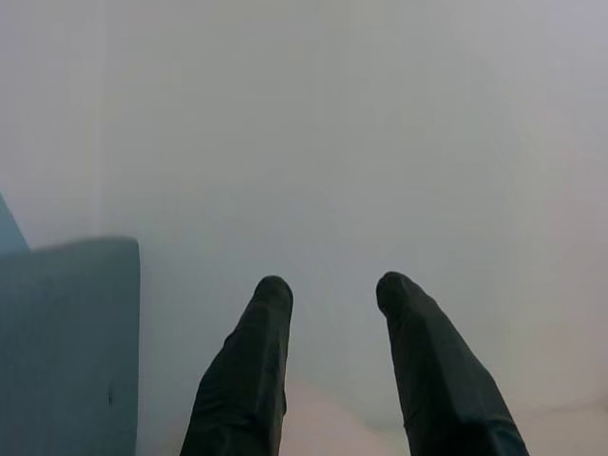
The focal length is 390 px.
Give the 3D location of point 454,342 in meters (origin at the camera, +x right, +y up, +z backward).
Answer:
(0.028, -0.022, -0.072)

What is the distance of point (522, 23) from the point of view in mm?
818

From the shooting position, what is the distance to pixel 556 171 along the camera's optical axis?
0.862 metres

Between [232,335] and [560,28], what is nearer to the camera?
[232,335]

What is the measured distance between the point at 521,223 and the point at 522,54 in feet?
1.195

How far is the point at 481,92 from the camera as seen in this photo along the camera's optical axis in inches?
32.55

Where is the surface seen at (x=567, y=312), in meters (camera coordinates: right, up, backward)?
(0.615, -0.200, -0.905)

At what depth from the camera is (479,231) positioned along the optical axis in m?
0.857

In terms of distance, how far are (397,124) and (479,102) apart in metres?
0.186

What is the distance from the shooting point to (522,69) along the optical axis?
2.720 feet

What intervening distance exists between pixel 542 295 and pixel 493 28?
0.601 m

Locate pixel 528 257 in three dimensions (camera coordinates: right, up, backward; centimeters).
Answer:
(50.7, -7.0, -87.8)

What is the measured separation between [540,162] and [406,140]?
0.311 m

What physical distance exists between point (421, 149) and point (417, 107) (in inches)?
3.46

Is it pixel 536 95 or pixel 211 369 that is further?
pixel 536 95

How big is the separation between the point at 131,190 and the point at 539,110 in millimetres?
882

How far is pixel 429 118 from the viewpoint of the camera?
2.704 ft

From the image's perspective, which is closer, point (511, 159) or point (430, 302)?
point (430, 302)

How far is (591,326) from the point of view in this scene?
0.920 metres

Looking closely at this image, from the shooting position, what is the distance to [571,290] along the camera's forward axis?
89.9 cm

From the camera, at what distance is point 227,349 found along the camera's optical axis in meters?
0.070
